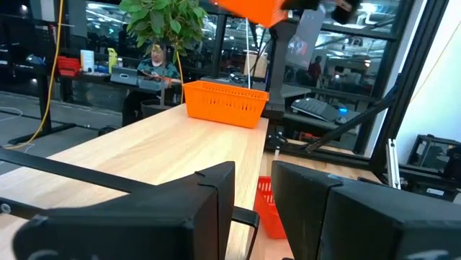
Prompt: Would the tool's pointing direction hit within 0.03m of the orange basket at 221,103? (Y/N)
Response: N.

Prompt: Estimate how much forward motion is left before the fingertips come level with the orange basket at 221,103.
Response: The remaining forward travel before the fingers are even with the orange basket at 221,103 is 31.7cm.

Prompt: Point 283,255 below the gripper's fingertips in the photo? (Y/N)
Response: Y.

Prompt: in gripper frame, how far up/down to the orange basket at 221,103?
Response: The TCP, moving up or down in the gripper's own frame to center on the orange basket at 221,103, needs to go 3.9cm down.

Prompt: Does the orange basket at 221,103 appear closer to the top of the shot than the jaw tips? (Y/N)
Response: Y.

